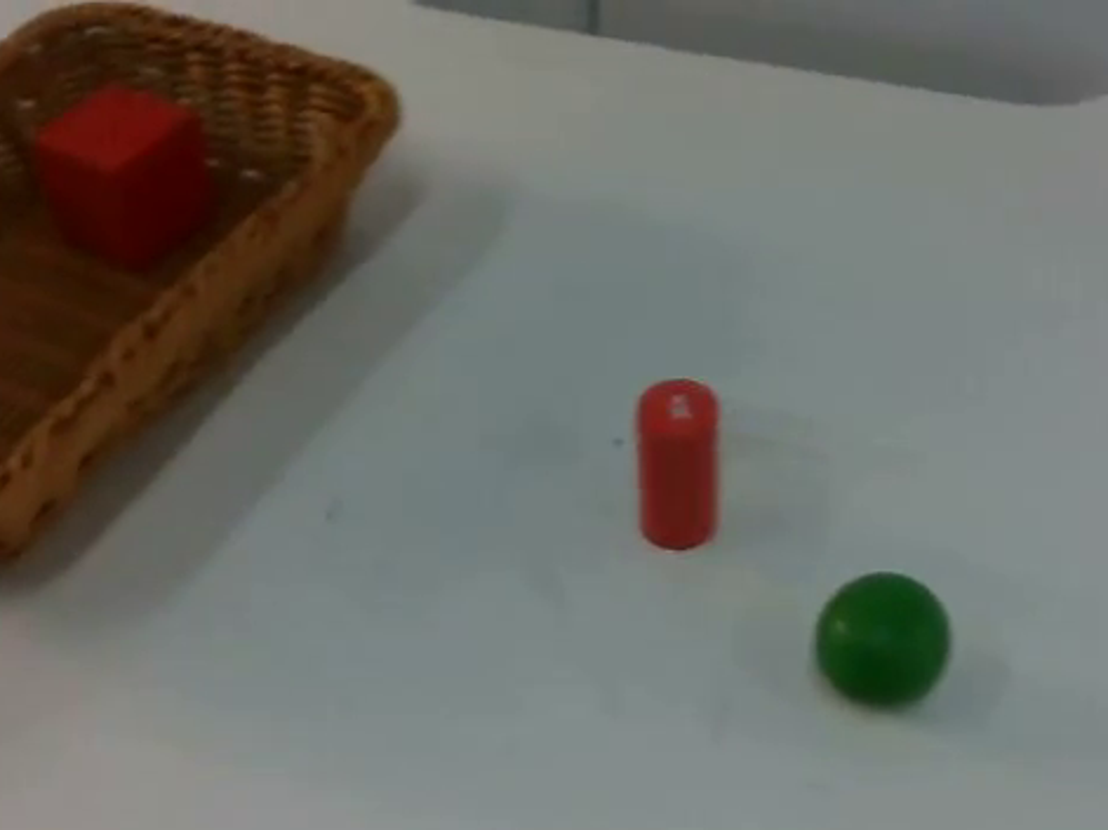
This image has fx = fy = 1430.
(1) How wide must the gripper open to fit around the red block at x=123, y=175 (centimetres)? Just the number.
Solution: 7.3
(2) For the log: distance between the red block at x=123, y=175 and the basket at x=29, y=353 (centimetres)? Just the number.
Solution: 8.1
